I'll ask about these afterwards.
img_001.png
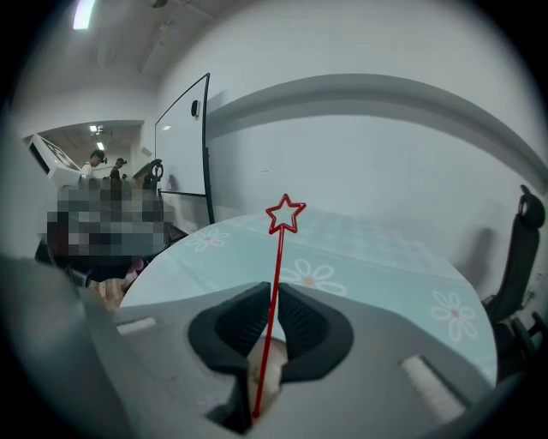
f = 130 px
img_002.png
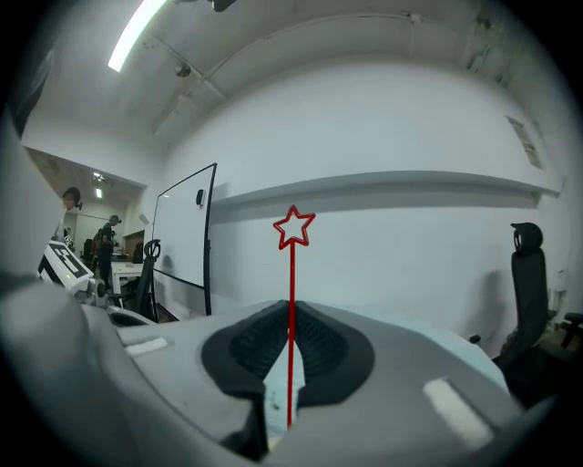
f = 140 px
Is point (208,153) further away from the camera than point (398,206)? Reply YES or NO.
YES
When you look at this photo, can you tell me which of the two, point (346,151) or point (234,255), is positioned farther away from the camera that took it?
point (234,255)
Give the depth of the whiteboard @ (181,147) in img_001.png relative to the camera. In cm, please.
83.6
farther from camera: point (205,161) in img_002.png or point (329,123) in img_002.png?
point (205,161) in img_002.png
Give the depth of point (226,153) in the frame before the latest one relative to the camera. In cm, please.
102.4
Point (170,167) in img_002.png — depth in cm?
165.8
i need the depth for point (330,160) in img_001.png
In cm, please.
67.2
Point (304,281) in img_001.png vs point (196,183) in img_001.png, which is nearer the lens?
point (304,281) in img_001.png
